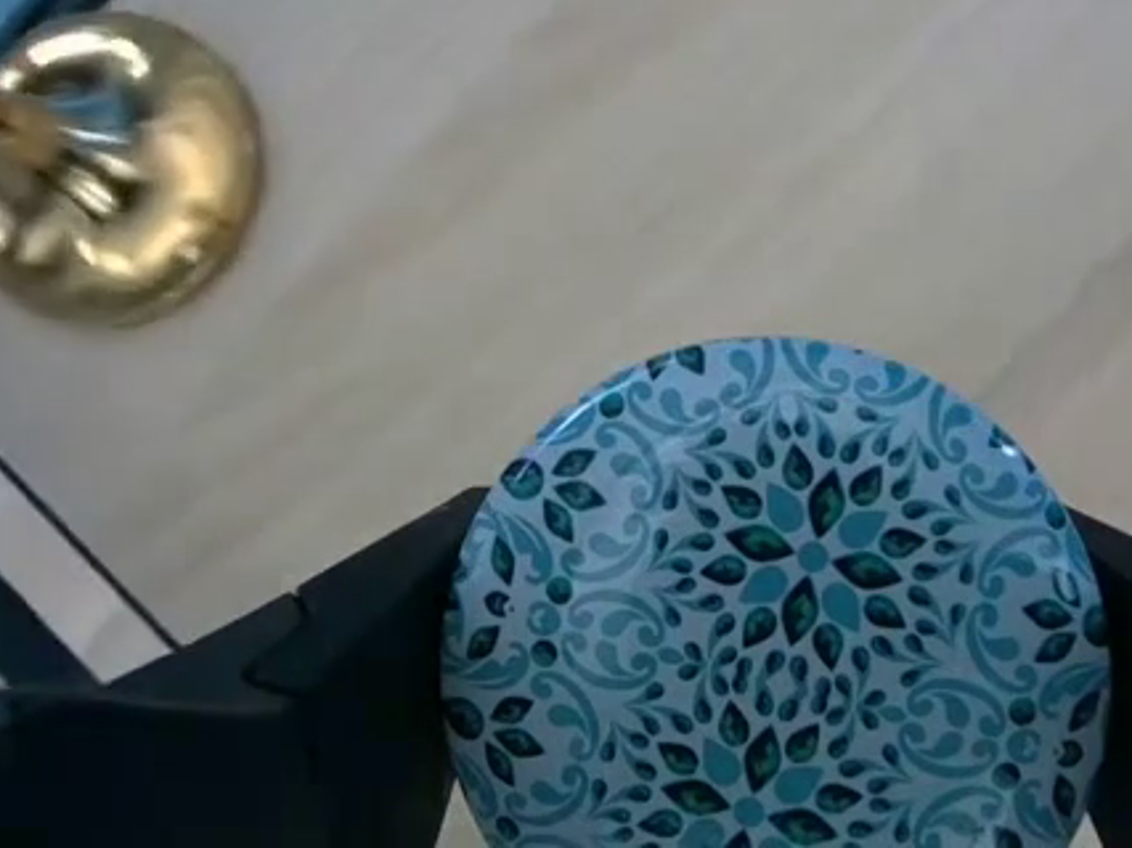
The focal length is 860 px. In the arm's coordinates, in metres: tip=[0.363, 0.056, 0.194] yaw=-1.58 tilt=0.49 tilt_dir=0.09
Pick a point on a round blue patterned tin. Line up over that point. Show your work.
Round blue patterned tin: at (775, 589)
Where the gripper would land: (749, 529)
Gap right in the picture ≈ 0.002 m
Gap up in the picture ≈ -0.005 m
Picture right, in the arm's axes = (cos(yaw), sin(yaw)) = (cos(-1.58), sin(-1.58)) = (-0.009, -1.000)
Picture up, in the arm's axes = (-sin(yaw), cos(yaw)) = (1.000, -0.009)
Move = gap right × picture right + gap up × picture up = 0.002 × (-0.009, -1.000) + (-0.005) × (1.000, -0.009) = (-0.005, -0.002) m
Goal = tip + move = (0.363, 0.056) + (-0.005, -0.002) = (0.358, 0.054) m
Distance to move = √((-0.005)² + (-0.002)²) = 0.005 m
Already lined up (within 0.02 m)? 0.005 < 0.02, so yes
